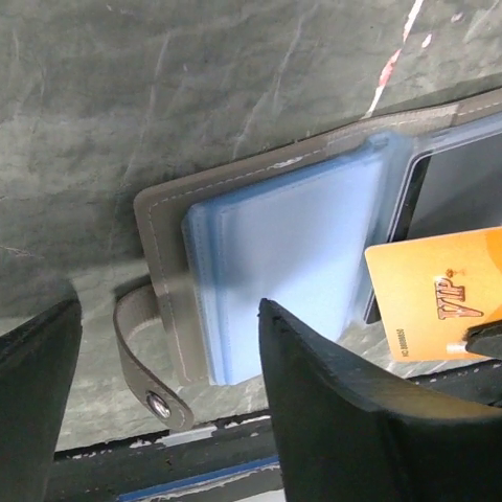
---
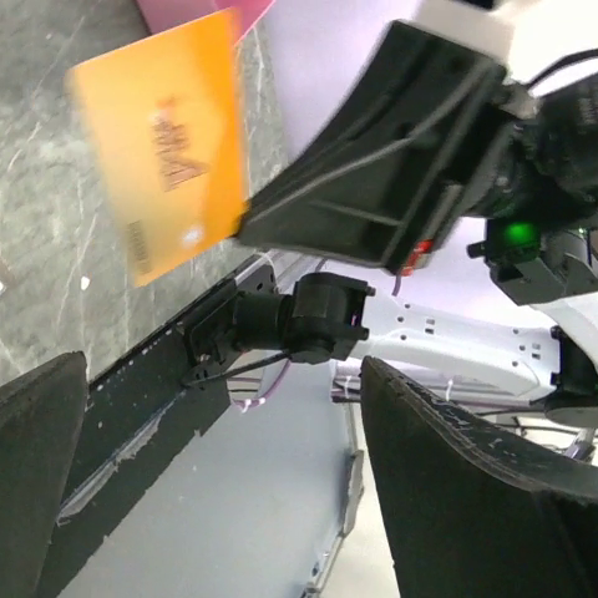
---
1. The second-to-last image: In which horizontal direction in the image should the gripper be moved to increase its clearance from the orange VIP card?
left
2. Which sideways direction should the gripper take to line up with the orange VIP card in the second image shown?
left
